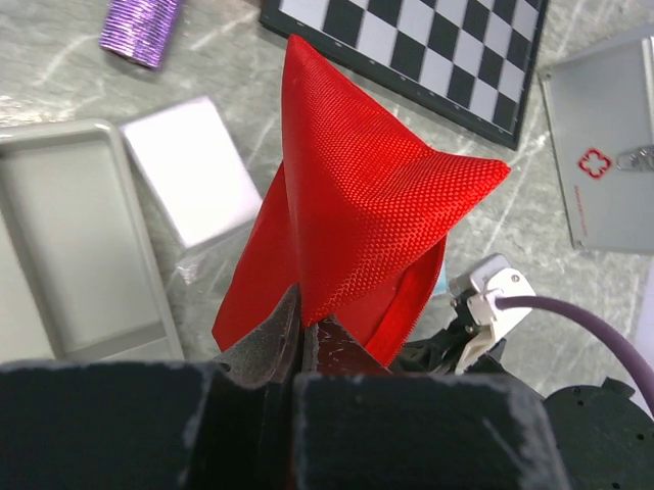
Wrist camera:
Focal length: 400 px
If you stretched a string from the point at (566,396) straight to the grey divided tray near (61,235), how long would it be? In centimeters, please. No need to be exact. Return JSON.
Answer: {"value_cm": 32}
checking depth order, the point at (533,248) or the red pouch near (358,204) nearer the camera? Return JSON.
Answer: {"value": "red pouch near (358,204)"}
Tell me how far it is between the point at (273,324) and the red pouch near (358,204). In centimeters, please. No need to be exact. Return JSON.
Answer: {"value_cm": 4}
Quick check: how far is the point at (533,248) from the point at (250,415)? In centimeters, please. No need to be exact. Return JSON.
Answer: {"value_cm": 55}
distance the point at (15,102) and the point at (438,126)
In centimeters, please. No need to be exact. Return JSON.
Answer: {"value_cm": 36}
which is nearer, the point at (438,126) or the grey divided tray near (61,235)
Return JSON.
Answer: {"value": "grey divided tray near (61,235)"}
